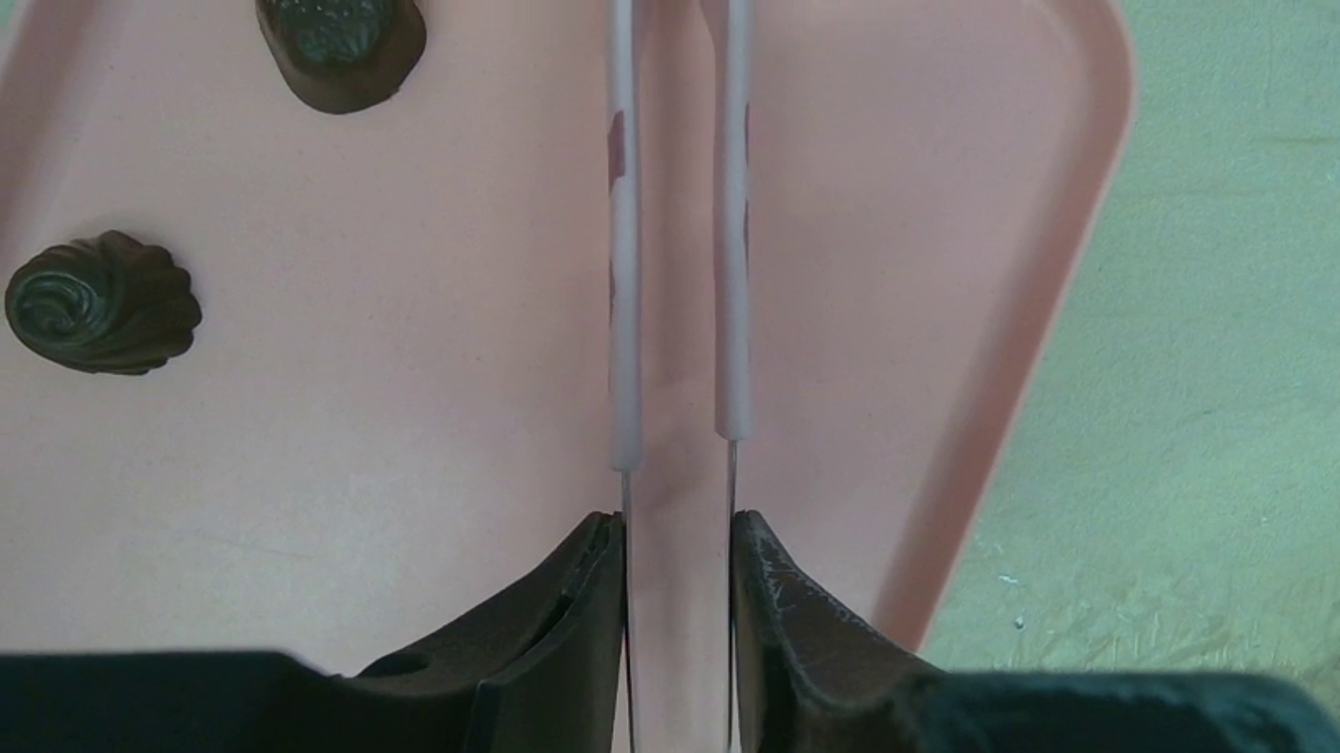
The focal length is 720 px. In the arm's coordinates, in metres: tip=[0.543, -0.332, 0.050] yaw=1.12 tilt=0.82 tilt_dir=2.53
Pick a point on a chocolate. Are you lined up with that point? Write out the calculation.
Chocolate: at (345, 42)
Where the gripper would land if it went straight down: (667, 509)
Error right in the picture ≈ -0.066 m
Error up in the picture ≈ 0.096 m
Picture right, in the arm's axes = (cos(yaw), sin(yaw)) = (cos(1.12), sin(1.12)) = (0.436, 0.900)
Picture up, in the arm's axes = (-sin(yaw), cos(yaw)) = (-0.900, 0.436)
Move = error right · picture right + error up · picture up = -0.066 · (0.436, 0.900) + 0.096 · (-0.900, 0.436) = (-0.115, -0.018) m
Target = tip + move = (0.543, -0.332) + (-0.115, -0.018) = (0.428, -0.350) m
Length of the move = √((-0.115)² + (-0.018)²) = 0.116 m
Lined up (within 0.02 m)? 0.116 ≥ 0.02, so no
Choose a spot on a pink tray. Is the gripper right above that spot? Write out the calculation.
Pink tray: at (292, 495)
Where the gripper would land if it went straight down: (667, 509)
Error right in the picture ≈ -0.084 m
Error up in the picture ≈ 0.005 m
Picture right, in the arm's axes = (cos(yaw), sin(yaw)) = (cos(1.12), sin(1.12)) = (0.436, 0.900)
Picture up, in the arm's axes = (-sin(yaw), cos(yaw)) = (-0.900, 0.436)
Move = error right · picture right + error up · picture up = -0.084 · (0.436, 0.900) + 0.005 · (-0.900, 0.436) = (-0.041, -0.073) m
Target = tip + move = (0.543, -0.332) + (-0.041, -0.073) = (0.502, -0.405) m
Length of the move = √((-0.041)² + (-0.073)²) = 0.084 m
Lined up (within 0.02 m)? 0.084 ≥ 0.02, so no
